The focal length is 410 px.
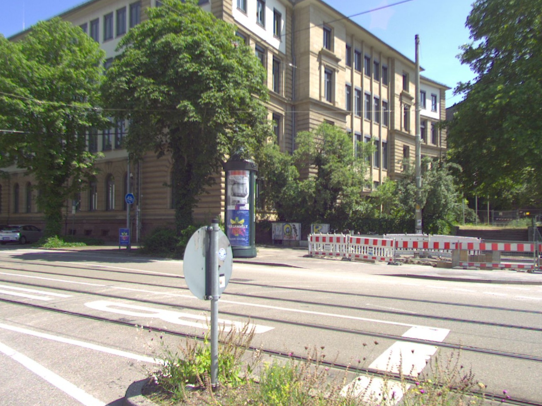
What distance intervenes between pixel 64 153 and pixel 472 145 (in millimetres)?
29097

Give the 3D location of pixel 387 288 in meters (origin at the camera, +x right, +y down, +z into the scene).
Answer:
(2.94, 2.08, 10.38)

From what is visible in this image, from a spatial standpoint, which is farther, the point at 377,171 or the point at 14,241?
the point at 377,171

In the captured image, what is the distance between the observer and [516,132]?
2490cm

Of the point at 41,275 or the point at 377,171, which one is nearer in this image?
the point at 41,275

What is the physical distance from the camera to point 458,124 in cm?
2762

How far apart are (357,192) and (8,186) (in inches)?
1394

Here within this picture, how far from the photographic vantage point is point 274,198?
27.8 metres

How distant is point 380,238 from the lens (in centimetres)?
2055

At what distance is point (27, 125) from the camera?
26.3 meters

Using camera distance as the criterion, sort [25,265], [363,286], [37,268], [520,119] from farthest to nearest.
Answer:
[520,119] → [25,265] → [37,268] → [363,286]

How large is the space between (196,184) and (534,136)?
19704 millimetres

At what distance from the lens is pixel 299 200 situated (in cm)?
2737

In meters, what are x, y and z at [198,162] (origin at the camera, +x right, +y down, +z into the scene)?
(-3.44, -1.85, 19.66)

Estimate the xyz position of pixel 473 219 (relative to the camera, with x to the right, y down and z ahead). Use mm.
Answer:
(24315, 1906, 49826)

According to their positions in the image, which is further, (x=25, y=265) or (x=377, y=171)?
(x=377, y=171)

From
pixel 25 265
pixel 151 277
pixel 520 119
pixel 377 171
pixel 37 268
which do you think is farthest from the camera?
pixel 377 171

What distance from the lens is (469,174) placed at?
29.0m

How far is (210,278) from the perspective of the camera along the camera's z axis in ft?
38.7

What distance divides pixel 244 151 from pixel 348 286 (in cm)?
997

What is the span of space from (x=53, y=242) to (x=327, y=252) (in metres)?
17.8

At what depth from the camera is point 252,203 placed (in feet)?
63.4

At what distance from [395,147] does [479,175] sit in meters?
16.4
